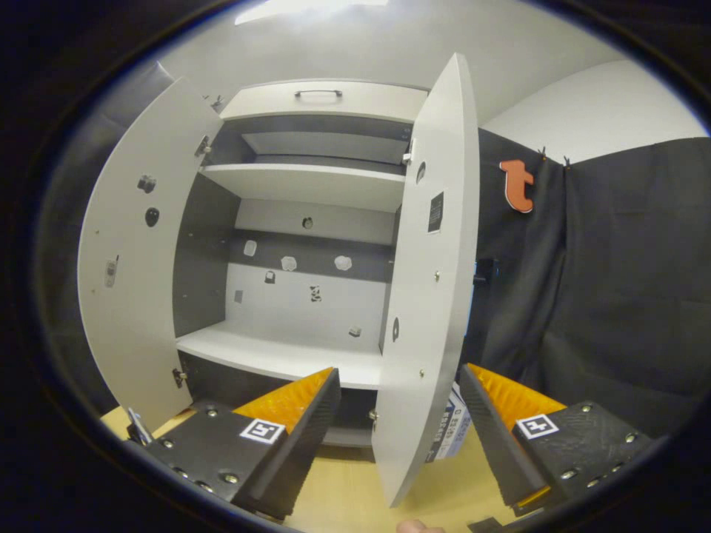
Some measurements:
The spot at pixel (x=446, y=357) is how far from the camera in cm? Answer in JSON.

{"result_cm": 16.2}

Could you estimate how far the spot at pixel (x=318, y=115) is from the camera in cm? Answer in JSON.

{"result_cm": 42.9}

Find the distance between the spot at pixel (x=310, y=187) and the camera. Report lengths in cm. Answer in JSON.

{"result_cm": 54.3}

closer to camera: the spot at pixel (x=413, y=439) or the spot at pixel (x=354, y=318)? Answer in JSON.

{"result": "spot at pixel (x=413, y=439)"}

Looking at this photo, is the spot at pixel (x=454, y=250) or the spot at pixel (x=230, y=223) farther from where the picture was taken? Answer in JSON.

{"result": "spot at pixel (x=230, y=223)"}

